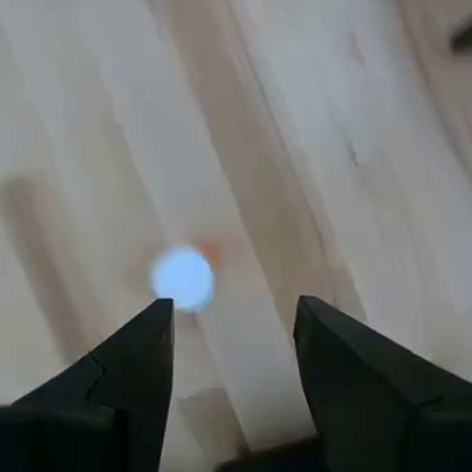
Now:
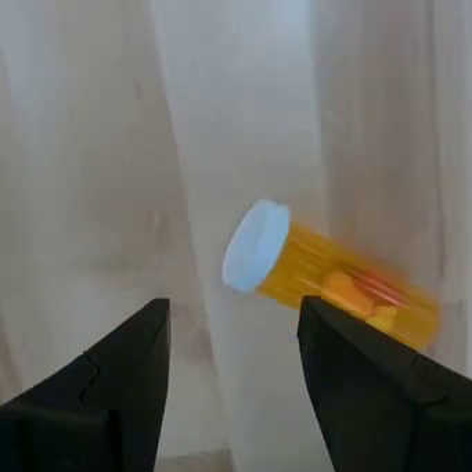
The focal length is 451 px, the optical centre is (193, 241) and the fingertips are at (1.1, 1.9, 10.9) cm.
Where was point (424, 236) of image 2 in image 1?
[304, 233]
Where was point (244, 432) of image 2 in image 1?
[236, 373]
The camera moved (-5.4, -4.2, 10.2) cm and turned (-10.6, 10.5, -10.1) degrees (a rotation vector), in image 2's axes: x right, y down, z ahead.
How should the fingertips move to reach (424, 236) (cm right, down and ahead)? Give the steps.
Match in image 1: (304, 233)
Lens distortion: small
Corrected for the turn = (304, 233) rotated by (10.6, -10.5, 10.1) degrees = (228, 162)
Parallax in x = 228 - 424 = -196 px
Pixels from centre = 228 - 193 = 35 px
Depth = (focal length * move right - pixels from centre * move ahead) / parallax = (451 * (-5.4) - 35 * 10.2) / (-196) = (-2435.4 - 357) / (-196) = -2792.4 / (-196) = 14.2 cm
Right of the camera = (x - centre x) * depth / focal length = (424 - 193) * 14.2 / 451 = 7.3 cm
Down from the camera = (y - centre y) * depth / focal length = (236 - 241) * 14.2 / 451 = -0.2 cm
From the fingertips = (right, down, depth) - fingertips = (7.3, -0.2, 14.2) - (1.1, 1.9, 10.9) = (6.2, -2.1, 3.3) cm
Between the fingers? no
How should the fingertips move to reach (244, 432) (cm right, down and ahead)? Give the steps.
Match in image 1: (236, 373)
Lens distortion: small
Corrected for the turn = (236, 373) rotated by (10.6, -10.5, 10.1) degrees = (137, 285)
Parallax in y = 285 - 432 = -147 px
Pixels from centre = 285 - 241 = 44 px
Depth = (focal length * move down - pixels from centre * move ahead) / parallax = (451 * (-4.2) - 44 * 10.2) / (-147) = (-1894.2 - 448.8) / (-147) = -2343 / (-147) = 15.9 cm
Right of the camera = (x - centre x) * depth / focal length = (244 - 193) * 15.9 / 451 = 1.8 cm
Down from the camera = (y - centre y) * depth / focal length = (432 - 241) * 15.9 / 451 = 6.7 cm
From the fingertips = (right, down, depth) - fingertips = (1.8, 6.7, 15.9) - (1.1, 1.9, 10.9) = (0.7, 4.8, 5.0) cm
Between the fingers? no
